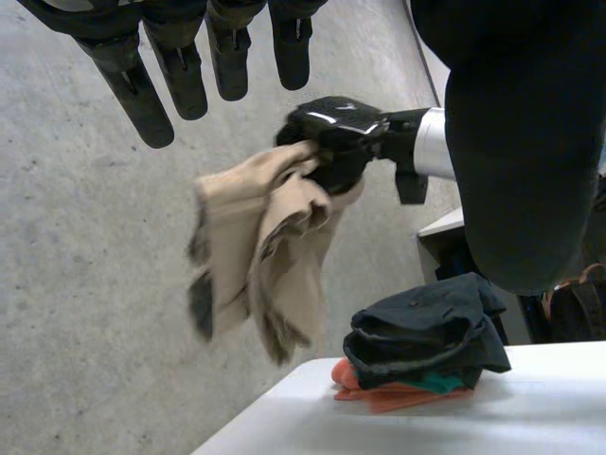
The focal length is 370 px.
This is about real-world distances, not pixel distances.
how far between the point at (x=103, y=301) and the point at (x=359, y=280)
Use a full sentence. Measured point to point, the point at (x=103, y=301) and the point at (x=359, y=280) are 831mm apart.
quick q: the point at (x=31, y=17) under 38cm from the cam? No
